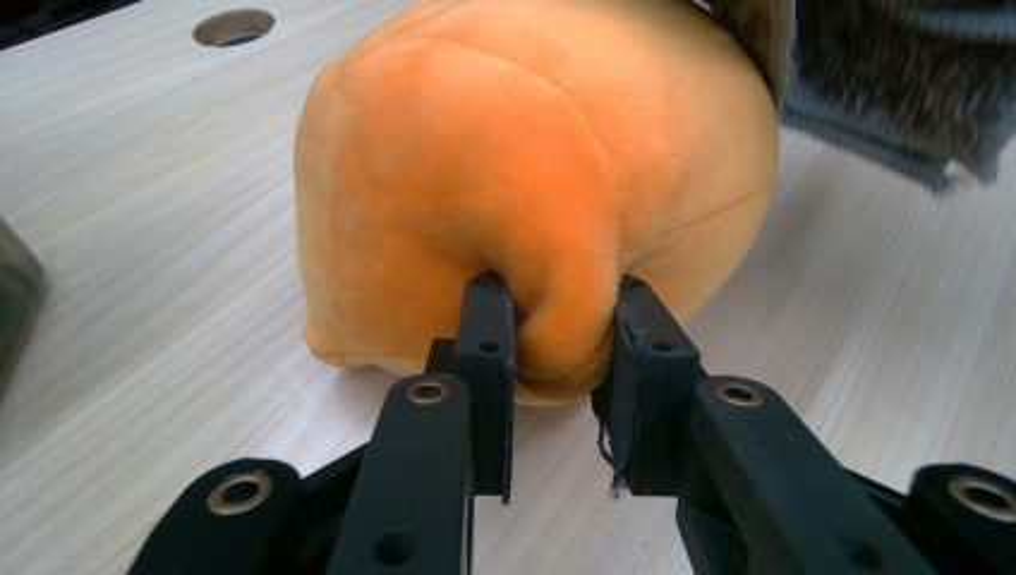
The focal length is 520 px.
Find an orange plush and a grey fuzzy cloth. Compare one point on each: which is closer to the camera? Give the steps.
Orange plush: at (537, 135), depth ~ 8.5 cm
Grey fuzzy cloth: at (890, 70), depth ~ 13.4 cm
Depths: 8.5 < 13.4
Answer: orange plush
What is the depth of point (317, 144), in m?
0.098
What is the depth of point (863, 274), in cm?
20.0
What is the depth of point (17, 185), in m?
0.235
